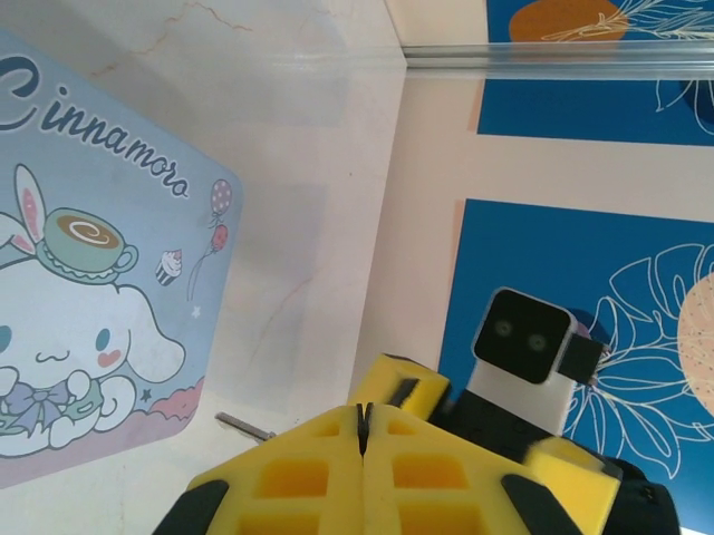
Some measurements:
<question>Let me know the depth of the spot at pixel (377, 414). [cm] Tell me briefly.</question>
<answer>8.6 cm or so.</answer>
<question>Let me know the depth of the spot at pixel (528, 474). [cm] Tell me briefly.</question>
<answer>6.5 cm or so.</answer>
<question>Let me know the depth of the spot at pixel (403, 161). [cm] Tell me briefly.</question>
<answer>76.2 cm or so.</answer>
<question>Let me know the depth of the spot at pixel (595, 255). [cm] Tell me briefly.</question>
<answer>65.3 cm or so.</answer>
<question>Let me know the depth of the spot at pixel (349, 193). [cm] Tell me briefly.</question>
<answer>57.4 cm or so.</answer>
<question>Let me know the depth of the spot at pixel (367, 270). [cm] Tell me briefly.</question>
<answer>69.2 cm or so.</answer>
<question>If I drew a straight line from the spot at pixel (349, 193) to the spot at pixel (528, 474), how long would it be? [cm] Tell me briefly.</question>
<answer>~52.6 cm</answer>
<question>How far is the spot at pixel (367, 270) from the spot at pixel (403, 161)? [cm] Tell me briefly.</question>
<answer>Around 21.2 cm, point to point.</answer>
